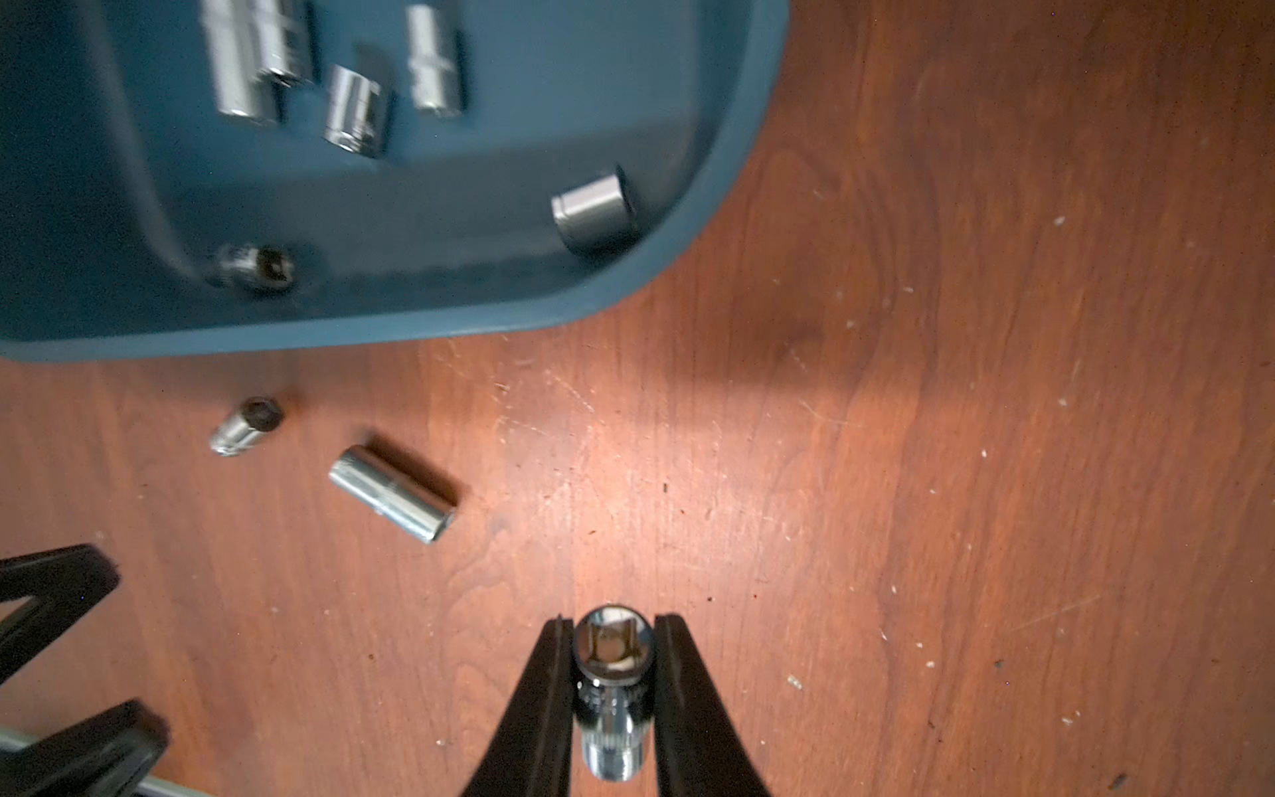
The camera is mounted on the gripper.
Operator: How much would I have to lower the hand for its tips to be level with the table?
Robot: Approx. 0.071 m.
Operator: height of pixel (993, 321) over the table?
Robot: Approx. 0.000 m.
